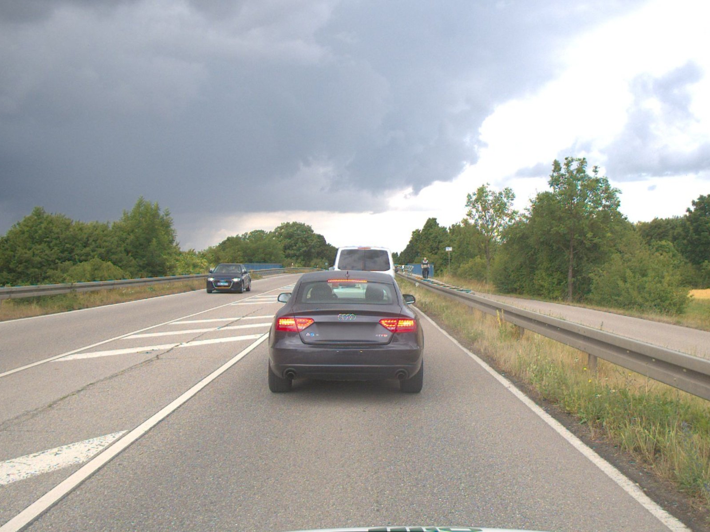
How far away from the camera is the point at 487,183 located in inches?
1853

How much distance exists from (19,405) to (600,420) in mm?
5912

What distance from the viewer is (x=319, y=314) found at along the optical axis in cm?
761

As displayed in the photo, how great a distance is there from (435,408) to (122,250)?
37884mm

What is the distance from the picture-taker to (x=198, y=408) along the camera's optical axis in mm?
7549

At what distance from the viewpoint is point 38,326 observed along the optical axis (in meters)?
17.0

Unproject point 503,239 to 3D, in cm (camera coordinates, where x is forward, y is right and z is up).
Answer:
(3566, 745, 128)

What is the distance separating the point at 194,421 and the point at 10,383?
136 inches

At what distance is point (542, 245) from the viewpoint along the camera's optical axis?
32.6 meters

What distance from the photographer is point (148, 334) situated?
49.9 feet

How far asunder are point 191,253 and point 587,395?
53.2 m

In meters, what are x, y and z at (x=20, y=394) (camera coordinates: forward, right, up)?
(8.28, -3.77, -1.38)

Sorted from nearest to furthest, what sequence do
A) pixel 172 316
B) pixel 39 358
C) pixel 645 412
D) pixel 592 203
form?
pixel 645 412 → pixel 39 358 → pixel 172 316 → pixel 592 203

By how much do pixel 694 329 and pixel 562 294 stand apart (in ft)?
48.0

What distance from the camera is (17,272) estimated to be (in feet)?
136

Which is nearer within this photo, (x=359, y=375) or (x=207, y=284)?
(x=359, y=375)

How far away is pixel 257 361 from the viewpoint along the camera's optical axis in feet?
36.0

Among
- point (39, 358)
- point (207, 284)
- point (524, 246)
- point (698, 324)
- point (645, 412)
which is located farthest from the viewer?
point (207, 284)

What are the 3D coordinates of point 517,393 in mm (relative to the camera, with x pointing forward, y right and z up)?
(8447, 1933, -1440)

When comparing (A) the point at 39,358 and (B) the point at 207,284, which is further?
(B) the point at 207,284

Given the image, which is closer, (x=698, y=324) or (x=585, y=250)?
(x=698, y=324)

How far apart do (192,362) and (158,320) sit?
8.55 m

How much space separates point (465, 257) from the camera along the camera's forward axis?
59.6 meters
